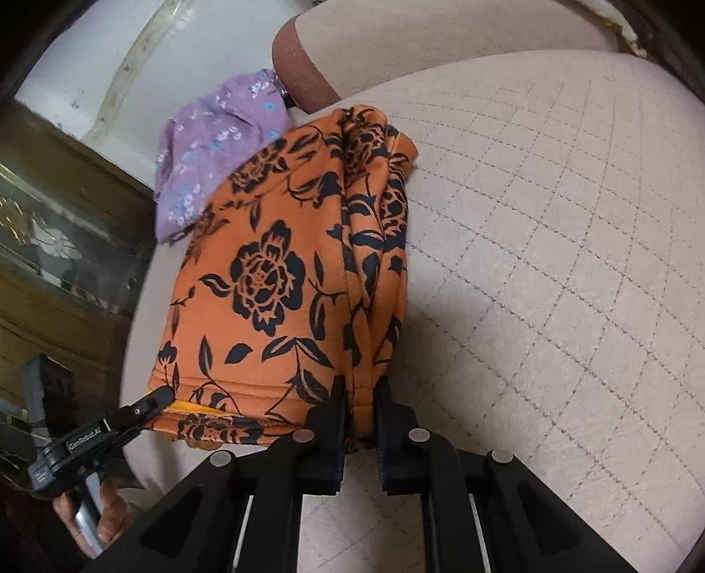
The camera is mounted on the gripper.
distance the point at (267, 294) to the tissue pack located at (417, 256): not in the image
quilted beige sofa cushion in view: true
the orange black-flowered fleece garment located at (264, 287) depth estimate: 15.7 cm
